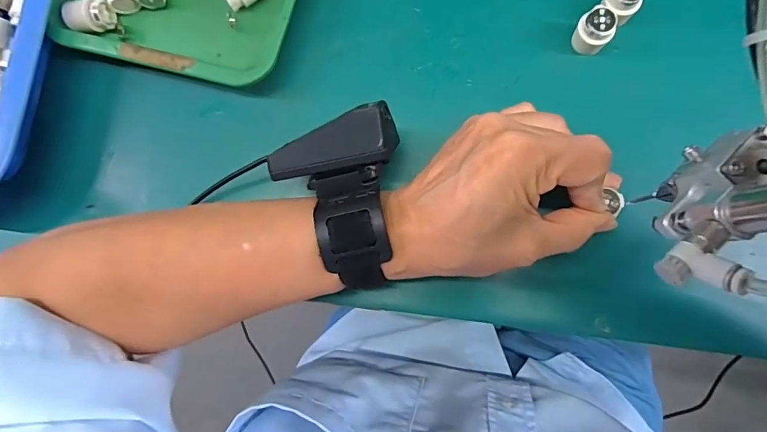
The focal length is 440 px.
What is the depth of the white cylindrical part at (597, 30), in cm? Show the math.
Edges: (607, 7), (579, 54)
Actual span ≈ 3.3 cm
Span in pixels = √((607 − 579)² + (54 − 7)²) = 55 px
Depth = focal length × actual span ÷ span in pixels = 440 × 3.3 ÷ 55 = 26.4 cm
